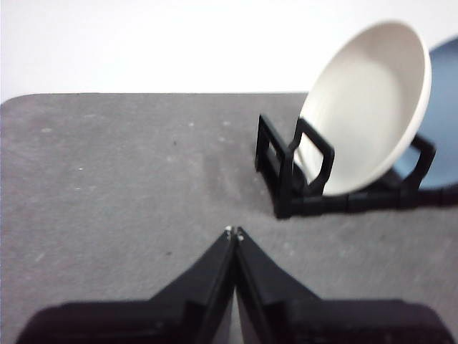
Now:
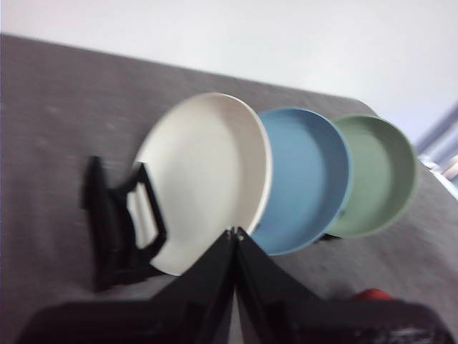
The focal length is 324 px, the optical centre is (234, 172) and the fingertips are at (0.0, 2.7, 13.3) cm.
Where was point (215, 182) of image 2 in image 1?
[376, 114]
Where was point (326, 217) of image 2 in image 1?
out of view
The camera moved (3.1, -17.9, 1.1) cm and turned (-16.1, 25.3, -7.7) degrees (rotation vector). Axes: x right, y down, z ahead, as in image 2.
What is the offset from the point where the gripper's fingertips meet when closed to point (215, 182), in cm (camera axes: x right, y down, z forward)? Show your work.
In image 1: (376, 114)
Lens distortion: small
Without the rotation = (376, 114) rotated by (16.1, -25.3, 7.7) degrees = (242, 32)
Shift in y = 32 - 182 = -150 px
Pixels from centre = 32 - 172 = -140 px
Depth = (focal length * move down - pixels from centre * move ahead) / shift = (324 * (-17.9) - (-140) * 1.1) / (-150) = (-5799.6 - (-154)) / (-150) = -5645.6 / (-150) = 37.6 cm
Right of the camera = (x - centre x) * depth / focal length = (215 - 234) * 37.6 / 324 = -2.2 cm
Down from the camera = (y - centre y) * depth / focal length = (182 - 172) * 37.6 / 324 = 1.2 cm
Offset = (right, down, depth) - fingertips = (-2.2, 1.2, 37.6) - (0.0, 2.7, 13.3) = (-2.2, -1.5, 24.3) cm
Would closing now pinch that exact spot? no
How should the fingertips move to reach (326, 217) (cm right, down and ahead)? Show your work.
In image 1: out of view, so can't triangulate
Depth ~ 37.4 cm
Right of the camera = (x - centre x) * depth / focal length = (326 - 234) * 37.4 / 324 = 10.6 cm
Down from the camera = (y - centre y) * depth / focal length = (217 - 172) * 37.4 / 324 = 5.2 cm
Offset = (right, down, depth) - fingertips = (10.6, 5.2, 37.4) - (0.0, 2.7, 13.3) = (10.6, 2.5, 24.1) cm
Would closing now pinch that exact spot? no
